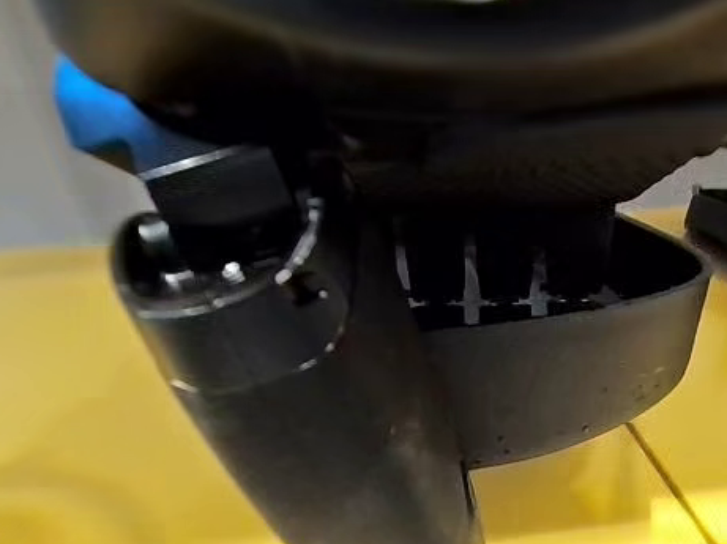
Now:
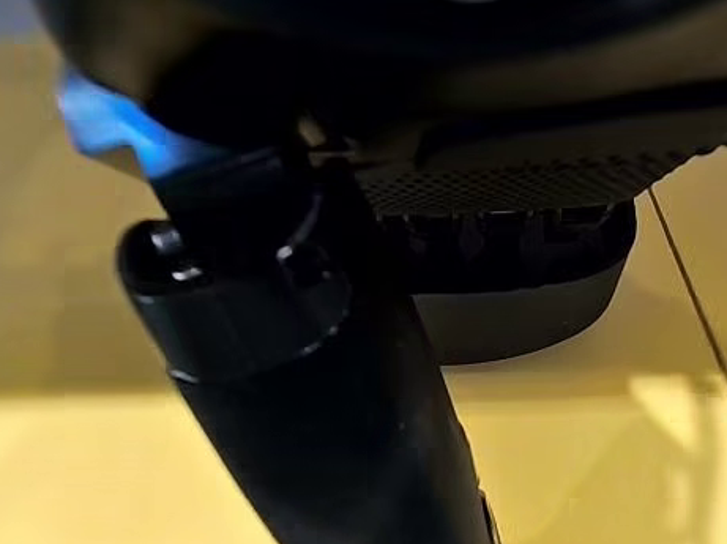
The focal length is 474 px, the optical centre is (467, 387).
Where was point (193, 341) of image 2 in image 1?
on the gripper
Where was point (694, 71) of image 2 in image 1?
on the gripper
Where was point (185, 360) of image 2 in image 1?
on the gripper
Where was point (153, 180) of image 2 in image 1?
on the gripper
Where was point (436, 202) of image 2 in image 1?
on the gripper
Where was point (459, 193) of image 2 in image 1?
on the gripper
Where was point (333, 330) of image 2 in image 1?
on the gripper
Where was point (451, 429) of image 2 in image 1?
on the gripper
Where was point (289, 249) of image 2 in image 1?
on the gripper
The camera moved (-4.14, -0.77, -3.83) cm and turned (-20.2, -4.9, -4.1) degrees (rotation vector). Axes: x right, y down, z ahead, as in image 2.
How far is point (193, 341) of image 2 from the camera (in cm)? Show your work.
Same point in image 1: it moves with the camera, so can't triangulate
Depth ≈ 5.0 cm
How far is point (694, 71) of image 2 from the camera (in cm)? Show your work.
Same point in image 1: it moves with the camera, so can't triangulate
Depth ≈ 4.5 cm
